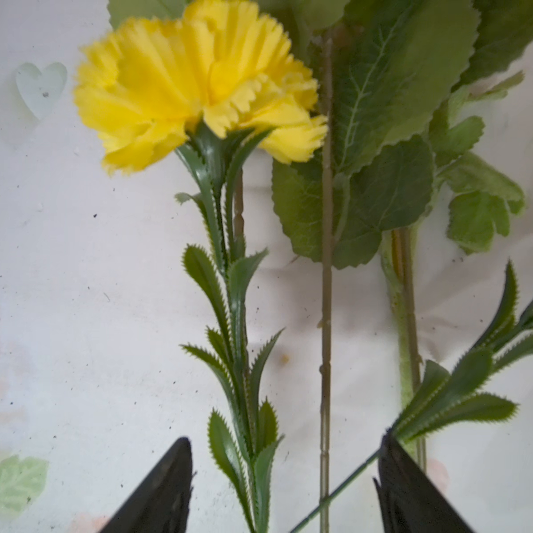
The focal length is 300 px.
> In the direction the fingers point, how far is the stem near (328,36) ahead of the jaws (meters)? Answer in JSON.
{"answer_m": 0.065}
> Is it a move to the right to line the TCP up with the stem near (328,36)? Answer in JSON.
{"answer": true}
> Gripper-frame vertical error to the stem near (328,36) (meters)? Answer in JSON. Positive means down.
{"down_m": -0.112}
